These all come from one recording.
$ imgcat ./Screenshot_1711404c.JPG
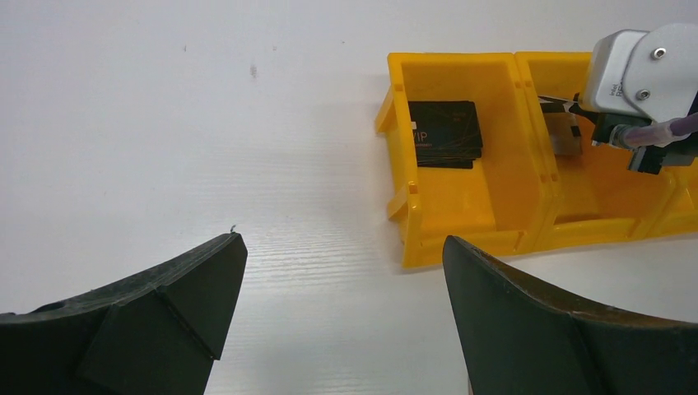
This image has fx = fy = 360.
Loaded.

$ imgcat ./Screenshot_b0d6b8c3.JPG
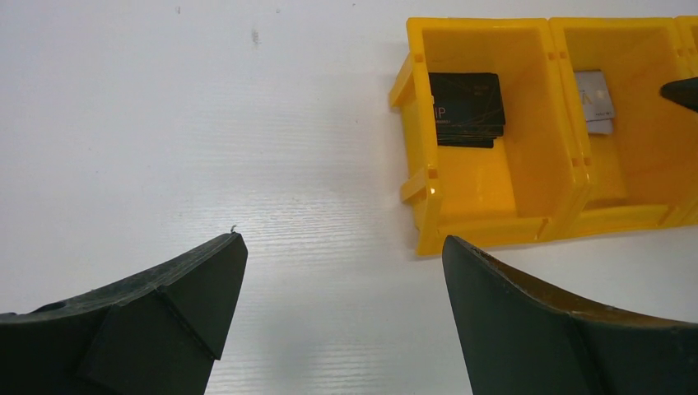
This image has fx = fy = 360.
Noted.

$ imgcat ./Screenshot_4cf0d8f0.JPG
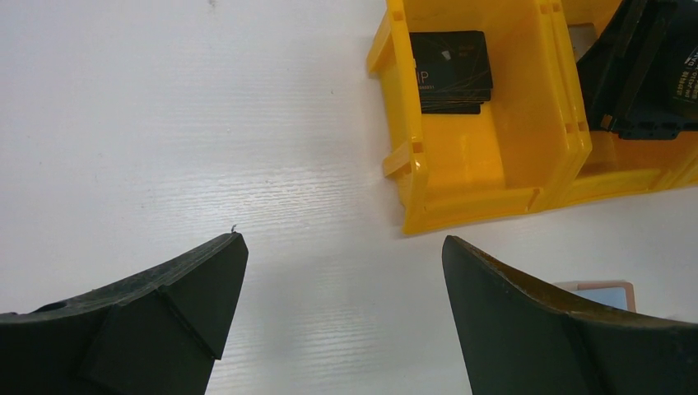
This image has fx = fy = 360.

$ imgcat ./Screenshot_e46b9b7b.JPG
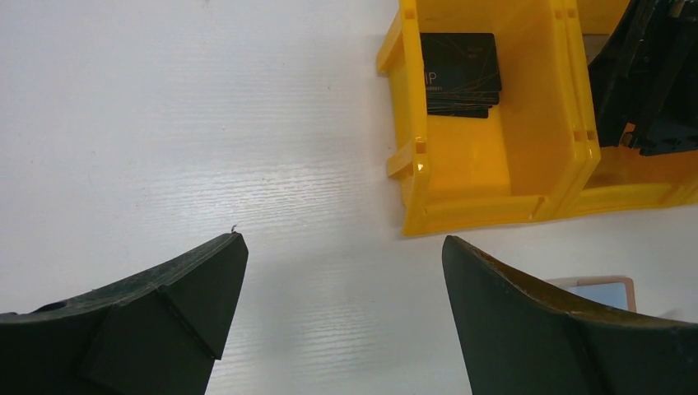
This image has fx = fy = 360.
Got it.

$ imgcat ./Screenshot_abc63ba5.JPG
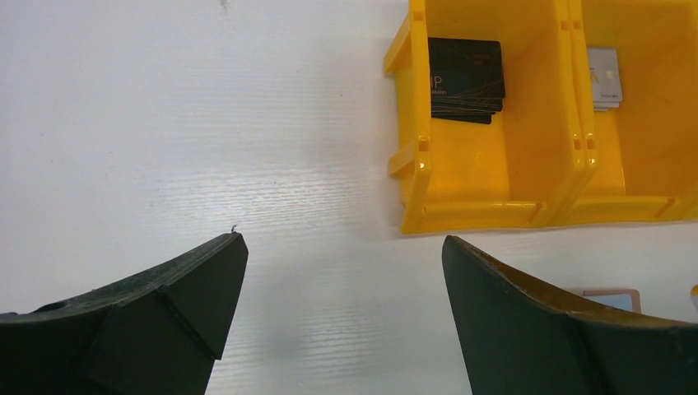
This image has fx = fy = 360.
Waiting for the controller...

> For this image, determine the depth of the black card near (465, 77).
30.8 cm.
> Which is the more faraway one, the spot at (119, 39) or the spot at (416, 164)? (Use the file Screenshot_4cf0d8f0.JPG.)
The spot at (119, 39).
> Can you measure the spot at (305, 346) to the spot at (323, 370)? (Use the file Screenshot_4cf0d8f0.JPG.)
2.3 cm.
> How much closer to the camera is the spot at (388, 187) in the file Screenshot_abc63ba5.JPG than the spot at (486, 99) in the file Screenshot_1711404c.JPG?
6.0 cm.
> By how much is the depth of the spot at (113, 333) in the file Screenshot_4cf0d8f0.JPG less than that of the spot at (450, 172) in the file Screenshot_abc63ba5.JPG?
23.8 cm.
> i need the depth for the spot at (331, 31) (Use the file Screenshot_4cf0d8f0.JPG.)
30.5 cm.
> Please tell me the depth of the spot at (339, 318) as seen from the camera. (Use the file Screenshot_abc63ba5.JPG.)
28.1 cm.
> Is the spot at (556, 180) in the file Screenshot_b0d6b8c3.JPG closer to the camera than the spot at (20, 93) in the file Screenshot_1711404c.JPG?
Yes.
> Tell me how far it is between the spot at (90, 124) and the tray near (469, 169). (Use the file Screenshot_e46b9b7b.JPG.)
29.9 cm.
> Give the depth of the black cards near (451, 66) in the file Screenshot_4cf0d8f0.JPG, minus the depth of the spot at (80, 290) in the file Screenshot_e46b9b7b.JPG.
5.6 cm.
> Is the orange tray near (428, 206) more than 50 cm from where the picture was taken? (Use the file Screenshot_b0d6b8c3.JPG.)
No.
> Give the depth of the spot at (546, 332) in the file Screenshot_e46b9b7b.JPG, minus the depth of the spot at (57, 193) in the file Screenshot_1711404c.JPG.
-24.3 cm.
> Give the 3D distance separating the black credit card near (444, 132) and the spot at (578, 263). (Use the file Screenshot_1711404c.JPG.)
19.0 cm.
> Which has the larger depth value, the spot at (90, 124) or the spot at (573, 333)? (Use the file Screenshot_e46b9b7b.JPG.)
The spot at (90, 124).
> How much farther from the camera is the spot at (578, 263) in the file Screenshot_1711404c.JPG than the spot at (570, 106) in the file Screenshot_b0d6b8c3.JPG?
8.7 cm.
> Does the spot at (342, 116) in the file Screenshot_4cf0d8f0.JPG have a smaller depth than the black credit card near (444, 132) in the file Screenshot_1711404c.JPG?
Yes.
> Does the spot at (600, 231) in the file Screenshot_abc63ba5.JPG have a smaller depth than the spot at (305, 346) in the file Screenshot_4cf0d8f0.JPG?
No.
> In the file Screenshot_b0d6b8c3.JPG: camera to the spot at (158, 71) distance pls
31.5 cm.
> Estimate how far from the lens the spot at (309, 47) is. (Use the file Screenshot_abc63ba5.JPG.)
30.1 cm.
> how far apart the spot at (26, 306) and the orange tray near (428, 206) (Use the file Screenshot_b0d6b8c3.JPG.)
30.9 cm.
